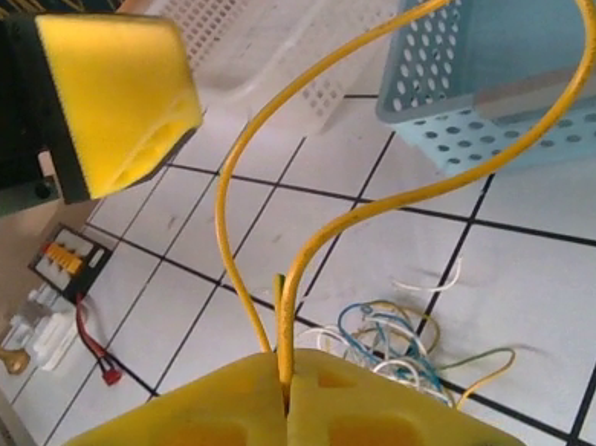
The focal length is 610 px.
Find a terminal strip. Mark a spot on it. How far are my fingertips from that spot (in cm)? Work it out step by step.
Where the fingertips would meet: pixel (285, 384), depth ≈ 9.3 cm
Terminal strip: pixel (74, 278), depth ≈ 64.2 cm
Forward = object depth - fingertip depth = 64.2 - 9.3 = 54.9 cm
Right of the fingertips ≈ -21.2 cm
Down from the fingertips ≈ 9.0 cm
Total distance = √(forward² + right² + down²) = √(54.9² + (-21.2)² + 9.0²) = 59.5 cm
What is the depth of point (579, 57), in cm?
39.8
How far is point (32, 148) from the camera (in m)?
0.19
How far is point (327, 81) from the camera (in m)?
0.52
